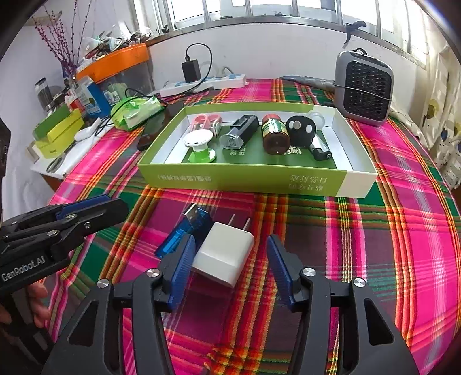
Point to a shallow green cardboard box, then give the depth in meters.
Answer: x=253, y=180, 0.154 meters
